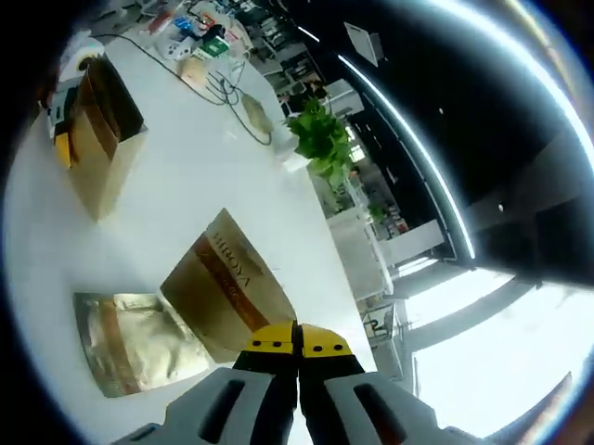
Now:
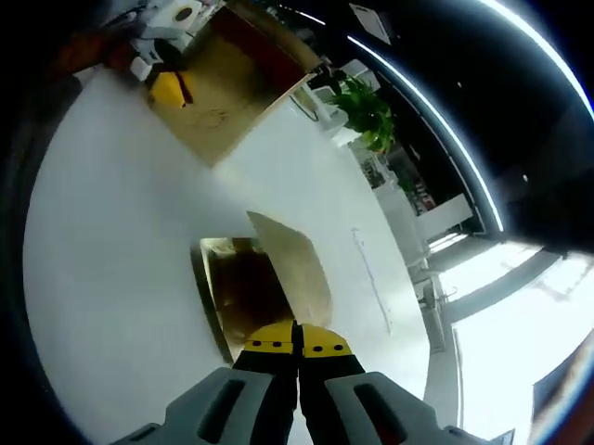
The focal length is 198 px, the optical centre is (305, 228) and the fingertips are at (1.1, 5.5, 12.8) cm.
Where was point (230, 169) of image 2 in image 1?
[120, 220]
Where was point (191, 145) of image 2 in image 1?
[83, 199]
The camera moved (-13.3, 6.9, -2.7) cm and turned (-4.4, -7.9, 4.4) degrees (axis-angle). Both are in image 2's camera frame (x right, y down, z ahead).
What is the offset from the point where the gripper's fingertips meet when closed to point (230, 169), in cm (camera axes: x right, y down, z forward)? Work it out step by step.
Same point in image 1: (120, 220)
Lens distortion: too large to triangulate
Depth ~ 23.5 cm
Right of the camera ~ -9.7 cm
Down from the camera ~ -7.6 cm
From the fingertips = (right, down, depth) - fingertips = (-9.7, -7.6, 23.5) - (1.1, 5.5, 12.8) = (-10.8, -13.1, 10.7) cm
Between the fingers? no
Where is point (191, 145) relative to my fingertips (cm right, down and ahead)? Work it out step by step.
Same point in image 1: (83, 199)
Lens distortion: too large to triangulate
Depth ~ 18.2 cm
Right of the camera ~ -12.9 cm
Down from the camera ~ -9.4 cm
From the fingertips = (right, down, depth) - fingertips = (-12.9, -9.4, 18.2) - (1.1, 5.5, 12.8) = (-14.0, -14.9, 5.4) cm
Between the fingers? no
